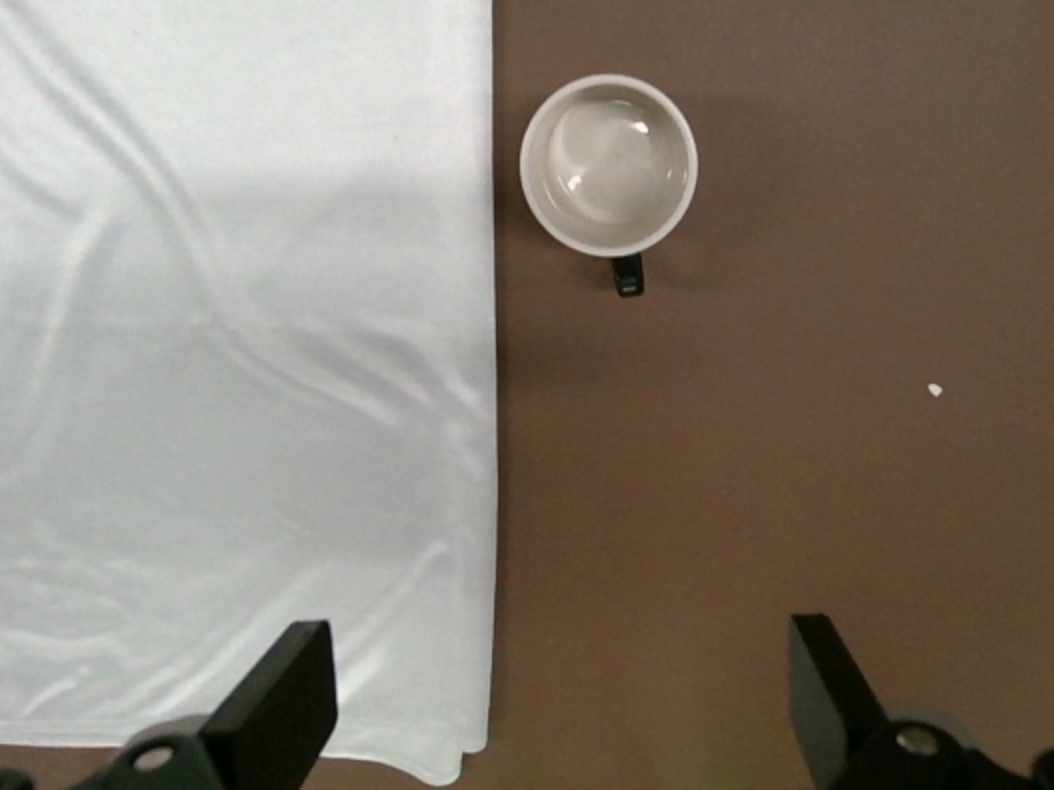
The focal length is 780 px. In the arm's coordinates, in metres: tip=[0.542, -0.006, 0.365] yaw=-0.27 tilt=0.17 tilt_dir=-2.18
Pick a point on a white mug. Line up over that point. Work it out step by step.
White mug: pixel (607, 171)
Going straight down, the gripper lands at: (622, 298)
Offset right in the picture ≈ -0.010 m
Offset up in the picture ≈ 0.074 m
Picture right, in the arm's axes = (cos(yaw), sin(yaw)) = (cos(-0.27), sin(-0.27)) = (0.964, -0.267)
Picture up, in the arm's axes = (-sin(yaw), cos(yaw)) = (0.267, 0.964)
Move = offset right × picture right + offset up × picture up = -0.010 × (0.964, -0.267) + 0.074 × (0.267, 0.964) = (0.010, 0.074) m
New position = tip + move = (0.542, -0.006) + (0.010, 0.074) = (0.552, 0.068) m
Distance to move = √(0.010² + 0.074²) = 0.075 m
Lined up already (within 0.02 m)? 0.075 ≥ 0.02, so no
